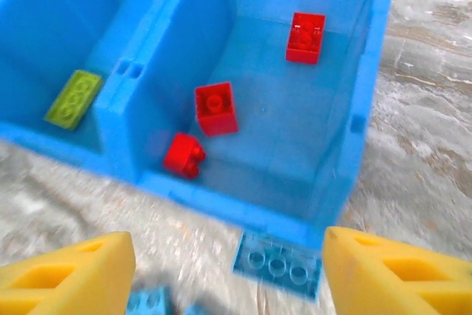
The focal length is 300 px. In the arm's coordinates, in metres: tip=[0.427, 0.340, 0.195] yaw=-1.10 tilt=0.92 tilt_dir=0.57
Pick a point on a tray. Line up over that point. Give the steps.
Tray: pixel (231, 206)
Spot straight below the gripper: (255, 265)
Error right in the image ≈ -0.012 m
Error up in the image ≈ 0.038 m
Image right, in the arm's axes = (cos(yaw), sin(yaw)) = (cos(-1.10), sin(-1.10)) = (0.454, -0.891)
Image up, in the arm's axes = (-sin(yaw), cos(yaw)) = (0.891, 0.454)
Move = error right · image right + error up · image up = -0.012 · (0.454, -0.891) + 0.038 · (0.891, 0.454) = (0.028, 0.028) m
New position = tip + move = (0.427, 0.340) + (0.028, 0.028) = (0.455, 0.368) m
Distance to move = √(0.028² + 0.028²) = 0.040 m
Lined up already (within 0.02 m)? 0.040 ≥ 0.02, so no
